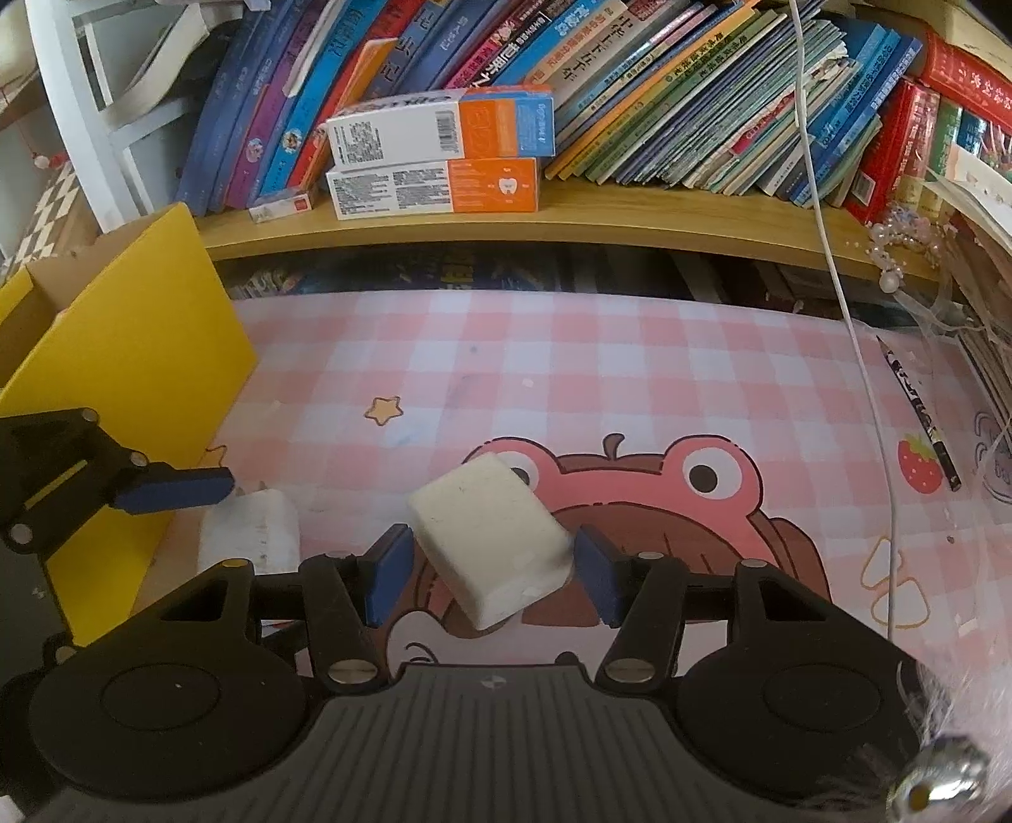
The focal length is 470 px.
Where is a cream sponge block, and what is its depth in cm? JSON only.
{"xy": [489, 539], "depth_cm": 14.7}
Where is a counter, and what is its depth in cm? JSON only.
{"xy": [633, 380], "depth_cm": 24.1}
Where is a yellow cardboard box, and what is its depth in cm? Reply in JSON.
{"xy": [126, 355], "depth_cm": 17.2}
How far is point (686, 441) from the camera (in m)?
0.213
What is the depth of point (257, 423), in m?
0.245
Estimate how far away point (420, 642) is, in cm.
16.5
